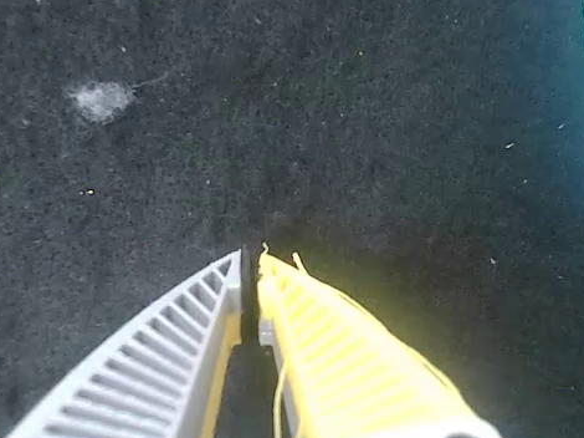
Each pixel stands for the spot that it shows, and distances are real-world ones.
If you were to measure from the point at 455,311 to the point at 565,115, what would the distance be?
64 mm

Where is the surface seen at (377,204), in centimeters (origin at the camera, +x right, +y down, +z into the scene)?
(2.4, -0.4, 15.9)

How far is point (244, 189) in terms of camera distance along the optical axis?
0.526 feet

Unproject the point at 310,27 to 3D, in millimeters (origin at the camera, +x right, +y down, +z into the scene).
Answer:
(5, -55, 161)

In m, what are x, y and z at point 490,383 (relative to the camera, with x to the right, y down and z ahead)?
(0.053, 0.044, 0.154)

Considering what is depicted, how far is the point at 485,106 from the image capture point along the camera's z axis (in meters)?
0.158

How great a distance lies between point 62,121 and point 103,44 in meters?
0.025

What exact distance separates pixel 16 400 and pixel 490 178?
139 millimetres

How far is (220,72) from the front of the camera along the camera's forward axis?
16.1cm

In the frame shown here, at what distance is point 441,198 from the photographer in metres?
0.158

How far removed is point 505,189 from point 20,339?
5.49 inches

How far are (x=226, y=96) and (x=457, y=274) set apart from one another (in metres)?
0.082

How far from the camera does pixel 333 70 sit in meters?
0.161

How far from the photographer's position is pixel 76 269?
160mm

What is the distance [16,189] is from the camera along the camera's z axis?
0.529ft

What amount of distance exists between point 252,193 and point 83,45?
0.213 feet

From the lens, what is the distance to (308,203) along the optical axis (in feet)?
0.523

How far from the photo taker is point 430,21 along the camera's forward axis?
0.160 metres
